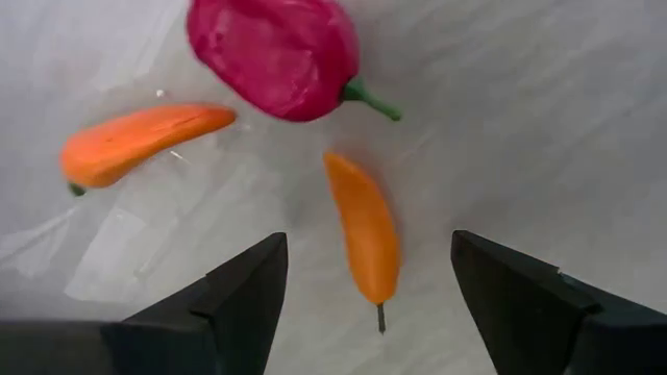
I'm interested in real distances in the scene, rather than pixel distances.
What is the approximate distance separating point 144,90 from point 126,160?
2.2 cm

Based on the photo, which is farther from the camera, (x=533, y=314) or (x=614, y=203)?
(x=614, y=203)

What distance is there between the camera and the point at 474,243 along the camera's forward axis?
92 millimetres

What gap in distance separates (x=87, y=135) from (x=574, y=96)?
14.1cm

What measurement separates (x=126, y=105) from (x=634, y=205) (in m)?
0.165

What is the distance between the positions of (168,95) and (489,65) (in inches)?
3.58

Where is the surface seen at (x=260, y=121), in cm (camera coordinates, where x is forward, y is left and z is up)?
(10.2, 2.3, 2.1)

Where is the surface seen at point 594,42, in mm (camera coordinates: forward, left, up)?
(85, -66, 38)

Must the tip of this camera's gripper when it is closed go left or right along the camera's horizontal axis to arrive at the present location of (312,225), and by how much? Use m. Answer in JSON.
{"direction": "left", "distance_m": 0.019}

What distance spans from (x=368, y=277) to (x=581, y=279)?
0.085m

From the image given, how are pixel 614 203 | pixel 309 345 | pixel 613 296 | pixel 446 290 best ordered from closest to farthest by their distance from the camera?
pixel 613 296
pixel 614 203
pixel 446 290
pixel 309 345

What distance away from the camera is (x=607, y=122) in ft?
0.316

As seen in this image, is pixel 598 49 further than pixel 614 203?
No

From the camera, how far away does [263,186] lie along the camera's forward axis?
114mm

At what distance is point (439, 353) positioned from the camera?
0.160 metres

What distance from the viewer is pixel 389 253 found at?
0.112 m

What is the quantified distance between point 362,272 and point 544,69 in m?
0.080

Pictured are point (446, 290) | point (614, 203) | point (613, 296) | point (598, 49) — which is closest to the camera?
point (613, 296)

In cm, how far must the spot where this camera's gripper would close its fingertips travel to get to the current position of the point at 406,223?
1.9

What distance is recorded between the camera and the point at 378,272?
112 millimetres

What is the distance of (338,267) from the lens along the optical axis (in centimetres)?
13.2

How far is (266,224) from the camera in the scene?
0.123 m

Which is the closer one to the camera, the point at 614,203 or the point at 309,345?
the point at 614,203

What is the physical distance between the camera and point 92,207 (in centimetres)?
12.3

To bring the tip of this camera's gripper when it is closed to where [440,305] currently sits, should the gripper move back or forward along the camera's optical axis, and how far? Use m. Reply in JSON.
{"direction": "forward", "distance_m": 0.032}

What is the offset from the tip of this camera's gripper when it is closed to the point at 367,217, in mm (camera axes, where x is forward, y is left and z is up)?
(-3, 0, 11)

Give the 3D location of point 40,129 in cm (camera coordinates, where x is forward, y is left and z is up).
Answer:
(10.7, 9.5, 2.0)
